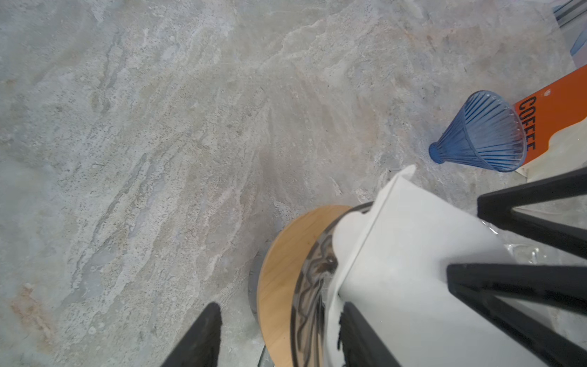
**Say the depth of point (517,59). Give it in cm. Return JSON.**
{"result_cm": 46.6}

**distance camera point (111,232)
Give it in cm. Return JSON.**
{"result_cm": 22.3}

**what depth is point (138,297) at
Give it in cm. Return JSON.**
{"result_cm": 21.9}

